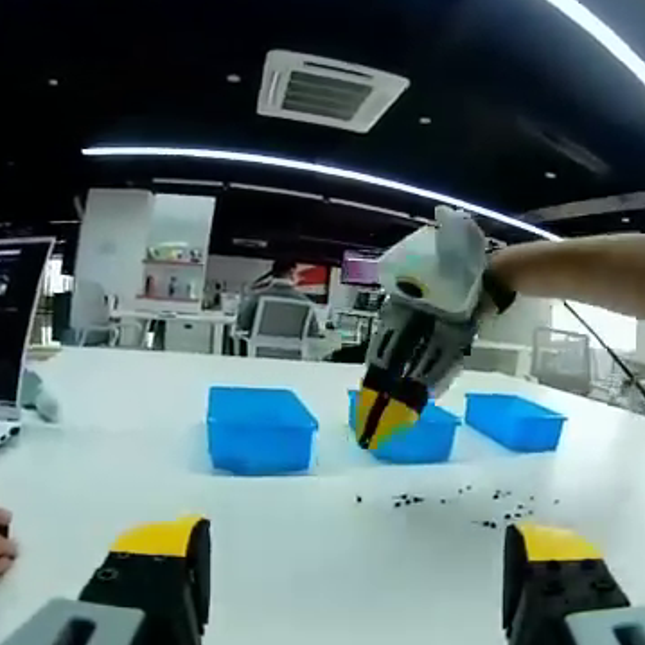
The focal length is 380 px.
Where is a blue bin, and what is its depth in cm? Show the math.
Position in the image: (261, 428)
Edge pixels: (206, 429), (312, 434)
Size in the image = √((312 − 206)² + (434 − 429)²) = 106 px
Actual size ≈ 11.2 cm
Depth = focal length × actual size / size in the image = 380 × 11.2 / 106 = 40.2 cm
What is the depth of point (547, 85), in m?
1.761
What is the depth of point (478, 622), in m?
0.181
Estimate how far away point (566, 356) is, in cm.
221.8
